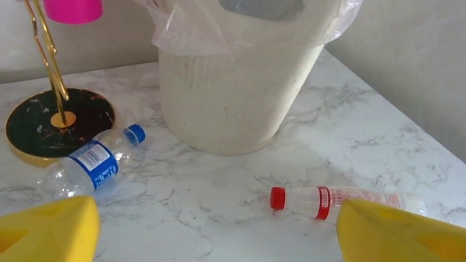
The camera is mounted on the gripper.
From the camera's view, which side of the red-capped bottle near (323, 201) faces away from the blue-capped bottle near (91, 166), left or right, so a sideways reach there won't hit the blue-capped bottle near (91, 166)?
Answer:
Right
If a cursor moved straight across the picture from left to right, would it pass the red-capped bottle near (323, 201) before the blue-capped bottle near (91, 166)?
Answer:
No
